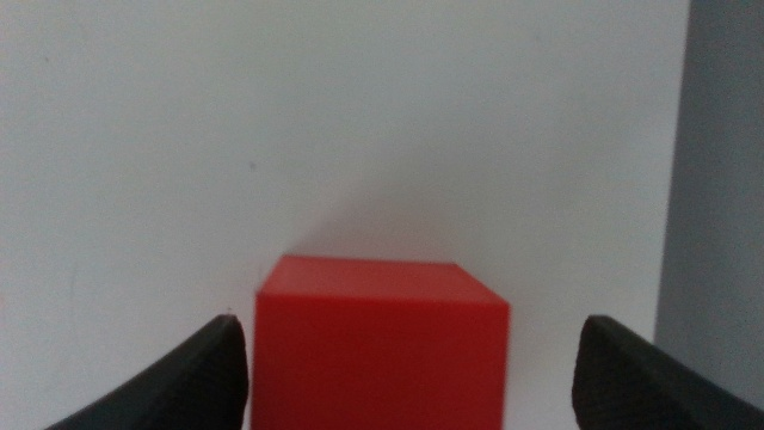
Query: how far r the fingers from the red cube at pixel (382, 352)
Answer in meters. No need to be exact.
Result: 0.01 m
